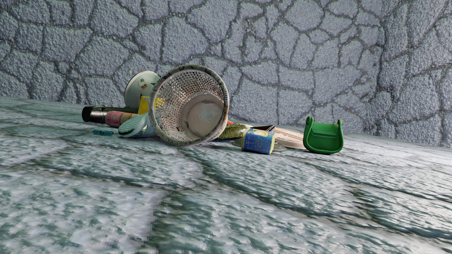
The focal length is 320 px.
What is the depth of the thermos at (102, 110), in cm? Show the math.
Edges: (81, 113), (137, 113)
True size across the line of sight ≈ 22.1 cm
Size in the image = 137 - 81 = 56 px
Depth = focal length · true size / size in the image = 320 · 22.1 / 56 = 126.3 cm
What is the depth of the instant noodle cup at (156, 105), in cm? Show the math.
Edges: (139, 104), (163, 104)
True size across the line of sight ≈ 9.3 cm
Size in the image = 163 - 139 = 24 px
Depth = focal length · true size / size in the image = 320 · 9.3 / 24 = 124.0 cm
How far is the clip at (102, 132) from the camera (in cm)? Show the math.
Edges: (92, 131), (113, 133)
True size across the line of sight ≈ 6.0 cm
Size in the image = √((113 - 92)² + (133 - 131)²) = 21 px
Depth = focal length · true size / size in the image = 320 · 6.0 / 21 = 91.4 cm
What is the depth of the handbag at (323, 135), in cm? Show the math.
Edges: (303, 138), (343, 138)
True size across the line of sight ≈ 13.4 cm
Size in the image = 343 - 303 = 40 px
Depth = focal length · true size / size in the image = 320 · 13.4 / 40 = 107.2 cm
